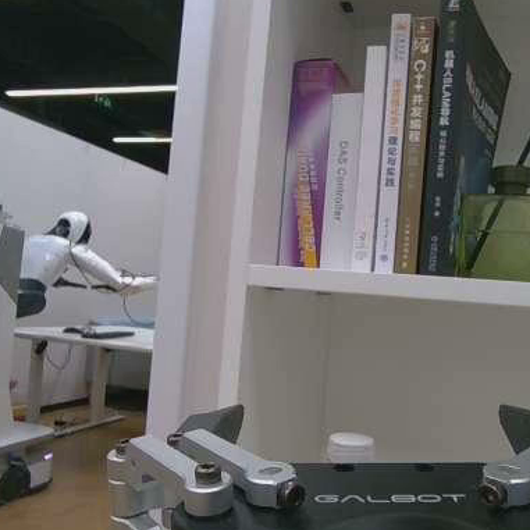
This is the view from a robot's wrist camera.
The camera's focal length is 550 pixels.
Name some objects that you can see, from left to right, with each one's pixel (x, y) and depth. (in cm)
1. white desk: [39, 337]; 311.9 cm
2. purple book: [315, 82]; 52.2 cm
3. white book: [342, 162]; 51.0 cm
4. white book: [372, 118]; 49.7 cm
5. white book: [401, 24]; 49.3 cm
6. brown book: [424, 28]; 48.7 cm

